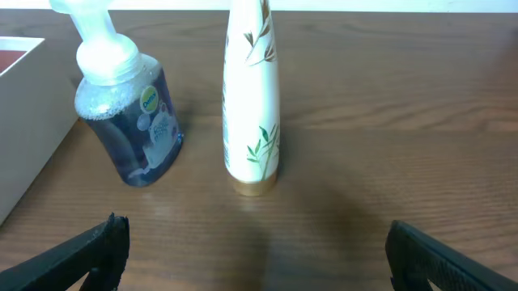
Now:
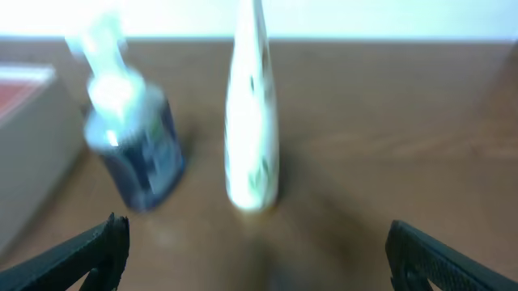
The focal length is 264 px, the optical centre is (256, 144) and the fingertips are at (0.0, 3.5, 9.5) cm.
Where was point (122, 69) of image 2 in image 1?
[112, 32]
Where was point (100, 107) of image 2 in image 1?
[89, 74]
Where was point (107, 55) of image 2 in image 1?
[95, 17]
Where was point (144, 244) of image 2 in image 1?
[141, 219]
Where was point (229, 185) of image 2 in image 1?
[227, 157]
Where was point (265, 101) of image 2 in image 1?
[266, 63]
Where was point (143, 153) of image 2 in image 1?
[138, 125]
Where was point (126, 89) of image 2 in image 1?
[117, 54]
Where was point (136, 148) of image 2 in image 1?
[130, 119]
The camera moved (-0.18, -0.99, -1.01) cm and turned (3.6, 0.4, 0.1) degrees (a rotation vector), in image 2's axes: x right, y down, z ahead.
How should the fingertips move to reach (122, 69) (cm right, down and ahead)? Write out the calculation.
Same point in image 1: (112, 32)
Lens distortion: small
With the camera's turn undone = (112, 32) rotated by (-3.6, -0.4, -0.1) degrees = (113, 51)
Shift in y = 51 - 69 = -18 px
Pixels from centre = 51 - 144 = -93 px
Depth = (focal length * move down - pixels from centre * move ahead) / shift = (264 * (-0.99) - (-93) * (-1.01)) / (-18) = (-261.36 - 93.93) / (-18) = -355.29 / (-18) = 19.7 cm
Right of the camera = (x - centre x) * depth / focal length = (122 - 256) * 19.7 / 264 = -10.0 cm
Down from the camera = (y - centre y) * depth / focal length = (69 - 144) * 19.7 / 264 = -5.6 cm
From the fingertips = (right, down, depth) - fingertips = (-10.0, -5.6, 19.7) - (0.0, 3.5, 9.5) = (-10.0, -9.1, 10.2) cm
Between the fingers? no
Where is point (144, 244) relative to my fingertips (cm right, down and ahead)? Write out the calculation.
Same point in image 1: (141, 219)
Lens distortion: small
With the camera's turn undone = (141, 219) rotated by (-3.6, -0.4, -0.1) degrees = (137, 238)
Shift in x = 137 - 144 = -7 px, too small to triangulate
Depth by eye ≈ 23.7 cm
Right of the camera ≈ -10.2 cm
Down from the camera ≈ 9.1 cm
From the fingertips = (right, down, depth) - fingertips = (-10.2, 9.1, 23.7) - (0.0, 3.5, 9.5) = (-10.2, 5.6, 14.2) cm
Between the fingers? no
